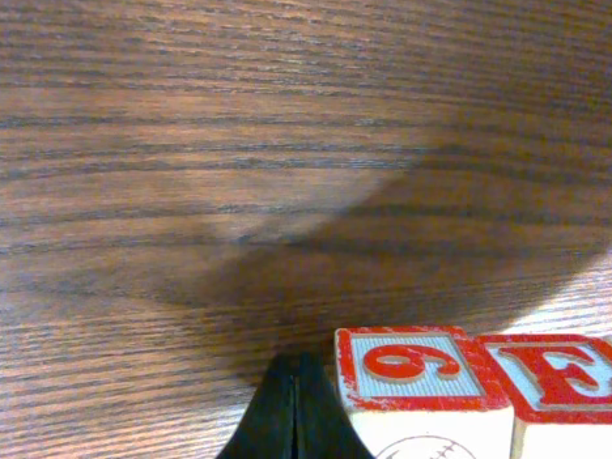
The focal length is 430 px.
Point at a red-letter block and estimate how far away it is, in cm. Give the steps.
Pixel: (425, 400)
Edges: (340, 392), (502, 392)
Span in the image = 502 − 340 = 162 px
True span ≈ 2.9 cm
Depth = focal length × true span ÷ span in the image = 430 × 2.9 ÷ 162 = 7.7 cm
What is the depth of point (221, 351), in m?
0.091
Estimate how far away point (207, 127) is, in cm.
8.1
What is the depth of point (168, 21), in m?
0.075
